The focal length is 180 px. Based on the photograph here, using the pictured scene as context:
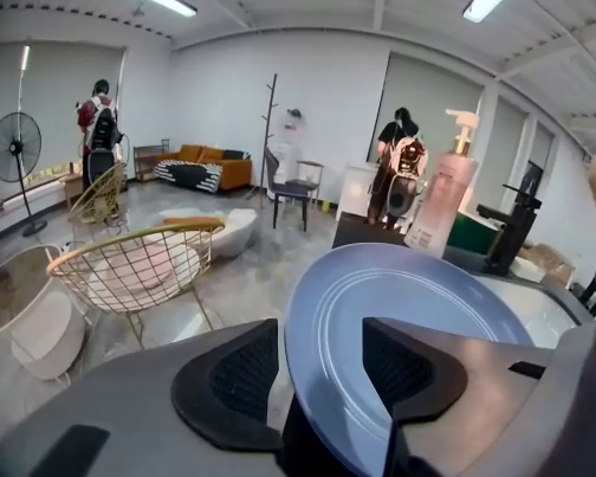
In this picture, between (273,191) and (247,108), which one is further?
(247,108)

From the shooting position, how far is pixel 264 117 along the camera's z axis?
237.4 centimetres

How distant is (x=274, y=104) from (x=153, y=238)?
2.308 meters

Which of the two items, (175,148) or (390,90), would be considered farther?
(175,148)

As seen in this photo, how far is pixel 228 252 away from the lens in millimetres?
1267

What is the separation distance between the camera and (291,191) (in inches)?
71.47

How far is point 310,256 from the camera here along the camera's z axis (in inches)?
61.28

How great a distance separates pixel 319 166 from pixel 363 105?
1.135 m

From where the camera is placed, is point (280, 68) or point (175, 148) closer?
point (280, 68)

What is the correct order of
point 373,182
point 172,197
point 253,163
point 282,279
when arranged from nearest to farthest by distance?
point 282,279 → point 373,182 → point 172,197 → point 253,163

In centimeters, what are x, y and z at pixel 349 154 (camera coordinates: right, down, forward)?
(73.7, -123.5, 239.9)

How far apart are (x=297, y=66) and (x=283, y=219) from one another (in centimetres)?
230.0

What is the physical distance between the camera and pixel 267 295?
111.6cm

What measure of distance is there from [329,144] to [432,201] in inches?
99.88

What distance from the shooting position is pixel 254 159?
9.161 feet

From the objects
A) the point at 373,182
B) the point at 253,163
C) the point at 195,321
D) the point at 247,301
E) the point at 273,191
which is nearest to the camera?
the point at 195,321

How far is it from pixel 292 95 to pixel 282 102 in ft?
0.630

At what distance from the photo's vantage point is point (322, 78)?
202.7 centimetres

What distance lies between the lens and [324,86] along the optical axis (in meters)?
2.074

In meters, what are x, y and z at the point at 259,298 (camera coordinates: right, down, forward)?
(-0.240, 0.372, 1.081)

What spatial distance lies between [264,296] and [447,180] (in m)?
1.091

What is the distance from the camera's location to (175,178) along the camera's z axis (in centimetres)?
260.4

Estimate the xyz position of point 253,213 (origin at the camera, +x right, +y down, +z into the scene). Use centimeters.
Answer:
(-36.5, -20.2, 145.7)
